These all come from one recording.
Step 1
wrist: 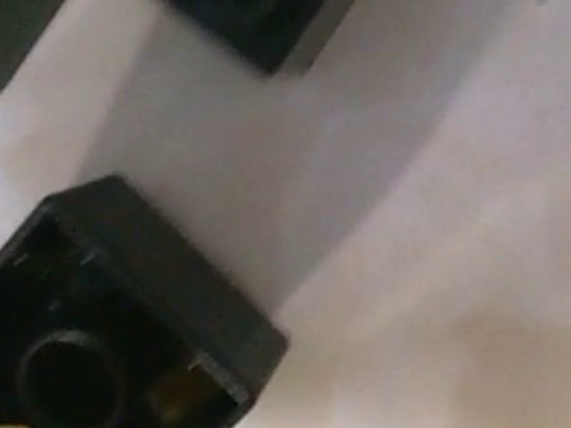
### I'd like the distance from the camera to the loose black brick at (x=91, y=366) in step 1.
The loose black brick at (x=91, y=366) in step 1 appears at a camera distance of 9.8 centimetres.

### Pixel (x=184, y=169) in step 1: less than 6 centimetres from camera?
No

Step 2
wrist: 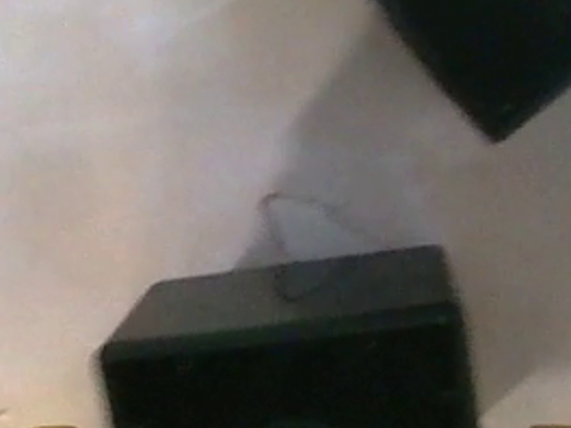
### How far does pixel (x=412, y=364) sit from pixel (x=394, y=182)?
The distance from pixel (x=394, y=182) to pixel (x=412, y=364) is 2.5 centimetres.

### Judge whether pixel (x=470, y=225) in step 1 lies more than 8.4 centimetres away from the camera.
Yes

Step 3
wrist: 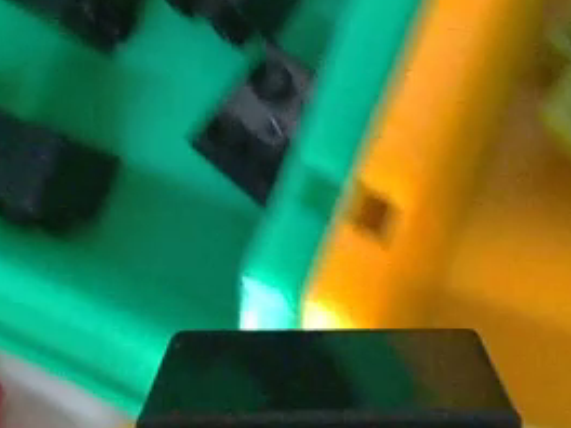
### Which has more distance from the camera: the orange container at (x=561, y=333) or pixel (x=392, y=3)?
Between pixel (x=392, y=3) and the orange container at (x=561, y=333), the greater distance from the camera belongs to the orange container at (x=561, y=333).

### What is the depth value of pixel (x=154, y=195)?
The distance from the camera to pixel (x=154, y=195) is 22.0 centimetres.

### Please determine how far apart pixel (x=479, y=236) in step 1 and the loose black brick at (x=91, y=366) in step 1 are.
Between pixel (x=479, y=236) in step 1 and the loose black brick at (x=91, y=366) in step 1, the distance is 4.9 centimetres.

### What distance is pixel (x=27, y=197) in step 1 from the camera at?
The estimated depth of pixel (x=27, y=197) in step 1 from the camera is 11.9 centimetres.

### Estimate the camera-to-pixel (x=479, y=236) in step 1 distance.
Pixel (x=479, y=236) in step 1 has a depth from the camera of 10.7 centimetres.

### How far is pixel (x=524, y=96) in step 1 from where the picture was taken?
The distance between the lens and pixel (x=524, y=96) in step 1 is 10.3 centimetres.

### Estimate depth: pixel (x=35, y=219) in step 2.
Pixel (x=35, y=219) in step 2 has a depth from the camera of 9.7 centimetres.

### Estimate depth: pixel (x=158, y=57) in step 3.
Looking through the camera, pixel (x=158, y=57) in step 3 is about 22.5 centimetres away.

